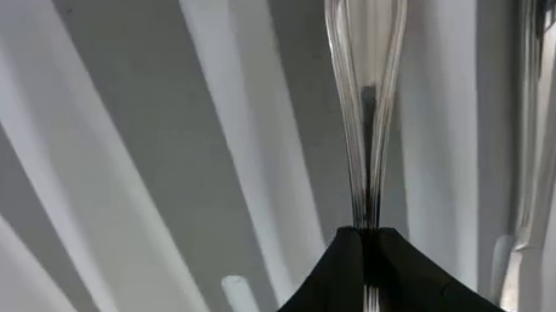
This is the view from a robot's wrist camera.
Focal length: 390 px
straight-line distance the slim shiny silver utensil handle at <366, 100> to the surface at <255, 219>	2.4 inches.
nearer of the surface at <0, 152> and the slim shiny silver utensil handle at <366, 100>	The slim shiny silver utensil handle at <366, 100>.
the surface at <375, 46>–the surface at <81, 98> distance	3.4 inches.
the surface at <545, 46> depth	4.1 inches.
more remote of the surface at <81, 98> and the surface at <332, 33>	The surface at <81, 98>.
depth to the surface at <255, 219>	5.6 inches.
